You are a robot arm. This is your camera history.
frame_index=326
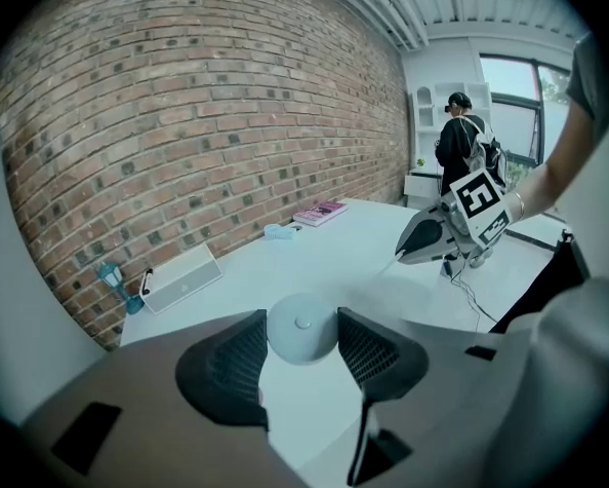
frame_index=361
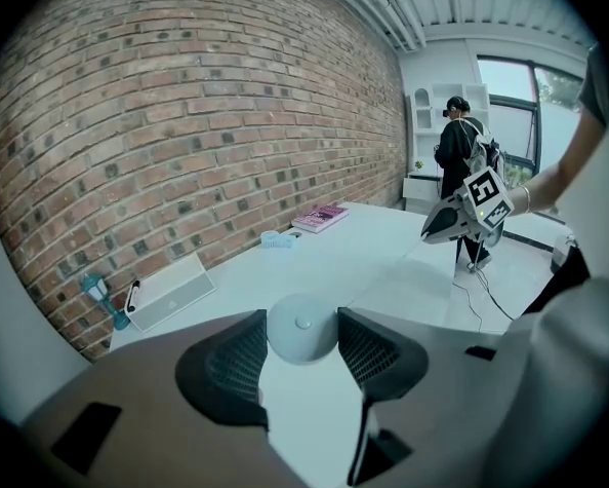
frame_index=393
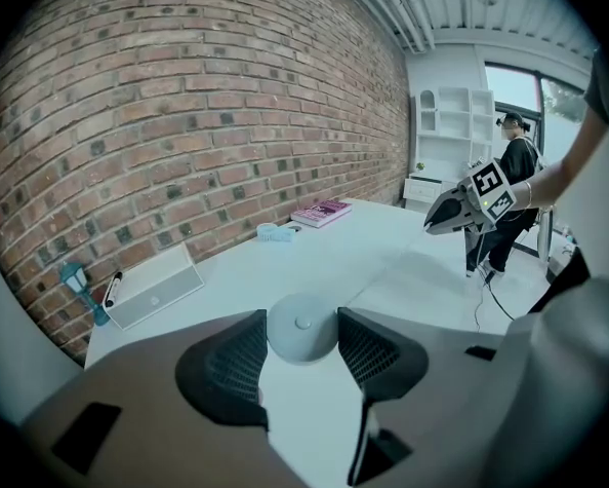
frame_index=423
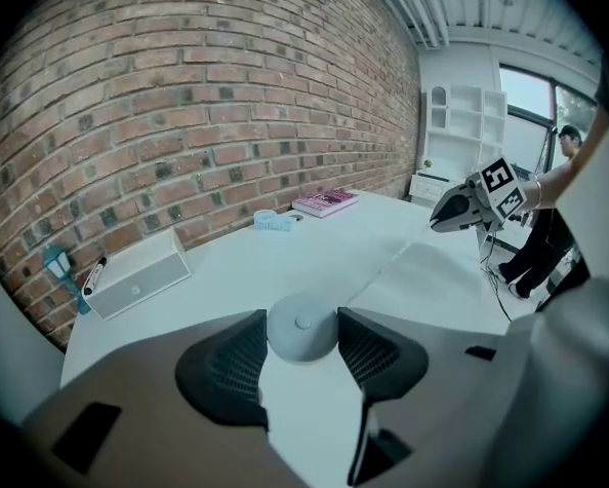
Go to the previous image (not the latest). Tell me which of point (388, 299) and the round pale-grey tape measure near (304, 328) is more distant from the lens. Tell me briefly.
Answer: Probably point (388, 299).
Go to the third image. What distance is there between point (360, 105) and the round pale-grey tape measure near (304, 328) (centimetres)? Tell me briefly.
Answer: approx 119.1 cm
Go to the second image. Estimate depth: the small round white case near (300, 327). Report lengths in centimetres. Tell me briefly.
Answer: Somewhere near 9.1 cm.
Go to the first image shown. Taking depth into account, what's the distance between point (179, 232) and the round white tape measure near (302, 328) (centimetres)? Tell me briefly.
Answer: I'd say 54.9 cm.
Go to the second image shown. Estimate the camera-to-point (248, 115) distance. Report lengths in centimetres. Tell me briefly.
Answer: That's 42.1 cm.
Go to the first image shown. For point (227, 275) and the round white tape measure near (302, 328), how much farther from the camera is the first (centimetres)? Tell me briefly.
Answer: Close to 36.3 cm.
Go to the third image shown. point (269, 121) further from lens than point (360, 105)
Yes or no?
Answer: no
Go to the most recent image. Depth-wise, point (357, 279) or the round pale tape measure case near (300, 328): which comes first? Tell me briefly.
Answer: The round pale tape measure case near (300, 328) is closer.
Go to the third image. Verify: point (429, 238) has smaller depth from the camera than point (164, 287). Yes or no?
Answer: no
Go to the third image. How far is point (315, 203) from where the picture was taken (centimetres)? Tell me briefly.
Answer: Looks like 72.2 cm.
